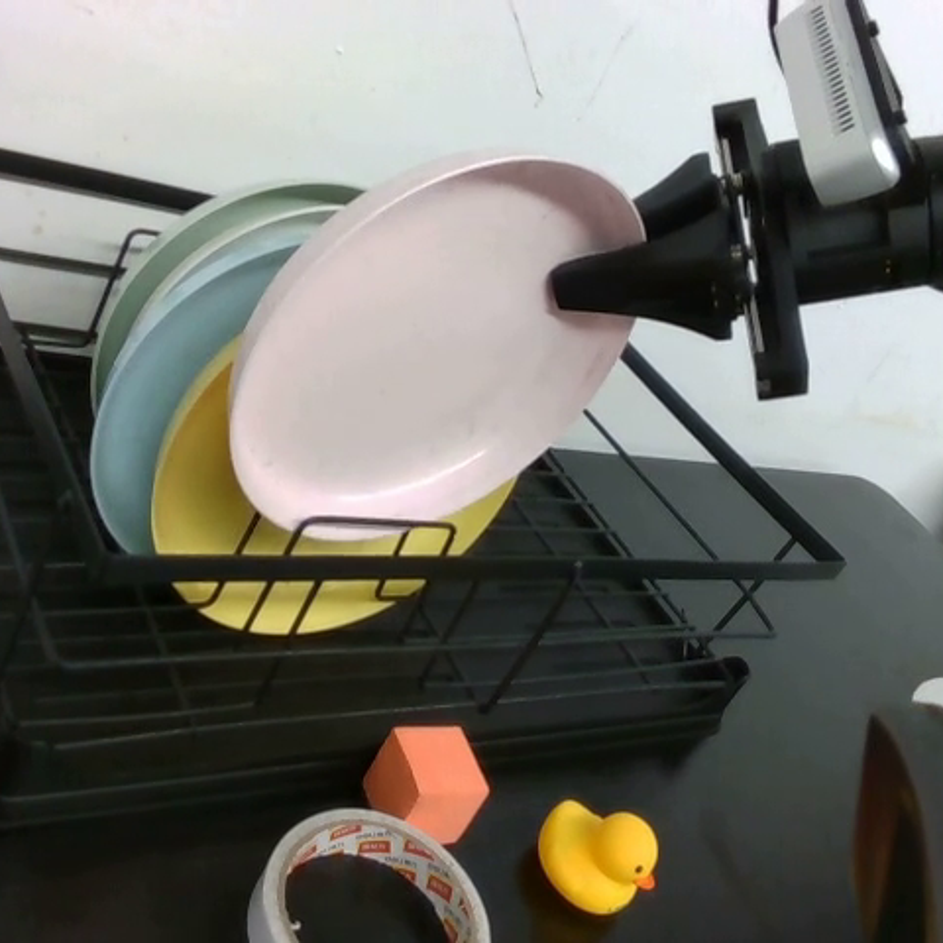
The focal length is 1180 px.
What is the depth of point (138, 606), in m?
0.572
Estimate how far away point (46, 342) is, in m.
0.700
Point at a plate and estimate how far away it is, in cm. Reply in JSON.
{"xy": [411, 364], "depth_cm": 50.3}
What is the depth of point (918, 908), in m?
0.094
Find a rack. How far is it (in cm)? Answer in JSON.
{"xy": [89, 696], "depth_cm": 50.6}
